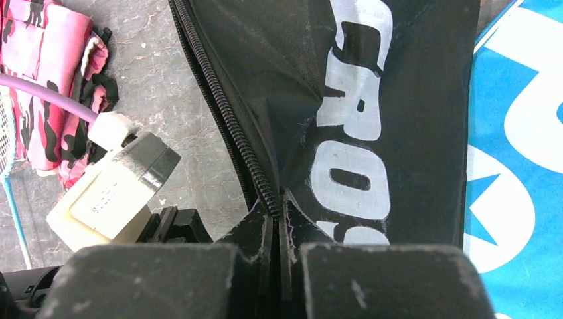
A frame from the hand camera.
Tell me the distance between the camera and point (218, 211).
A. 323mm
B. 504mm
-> A. 323mm
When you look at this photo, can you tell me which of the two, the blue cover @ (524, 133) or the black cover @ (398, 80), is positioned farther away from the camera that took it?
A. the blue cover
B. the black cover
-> B. the black cover
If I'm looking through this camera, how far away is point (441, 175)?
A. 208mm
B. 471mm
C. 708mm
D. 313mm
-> A. 208mm
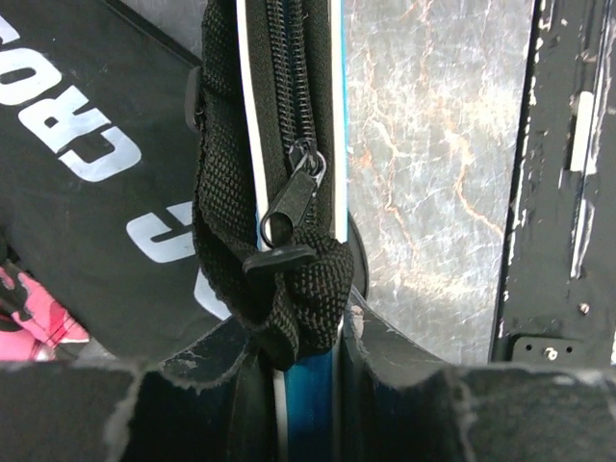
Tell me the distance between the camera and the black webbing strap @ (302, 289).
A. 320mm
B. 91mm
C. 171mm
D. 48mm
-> B. 91mm
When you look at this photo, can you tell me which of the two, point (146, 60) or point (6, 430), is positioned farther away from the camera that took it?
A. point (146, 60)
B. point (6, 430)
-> A. point (146, 60)
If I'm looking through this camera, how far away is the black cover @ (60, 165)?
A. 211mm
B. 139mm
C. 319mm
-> C. 319mm
